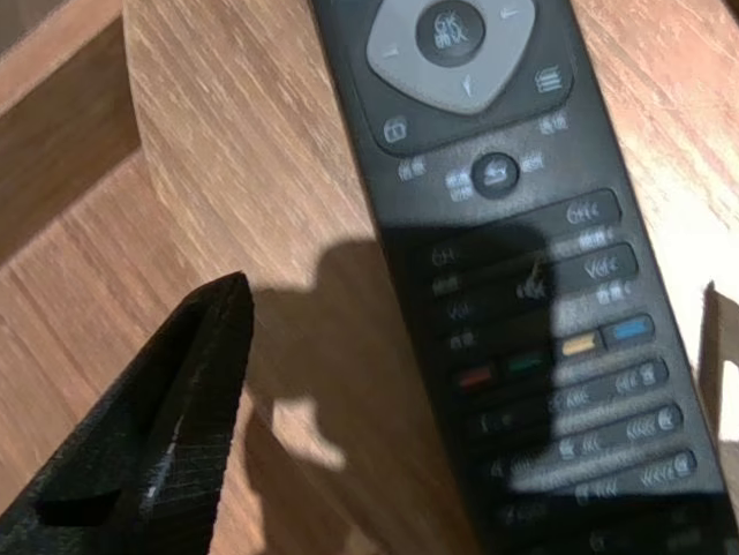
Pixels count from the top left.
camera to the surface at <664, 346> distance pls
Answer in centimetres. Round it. 13
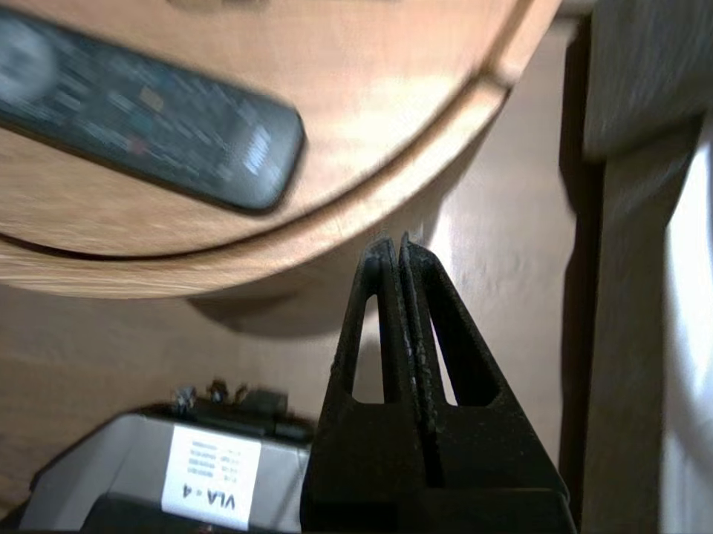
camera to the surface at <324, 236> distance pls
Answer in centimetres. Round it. 20
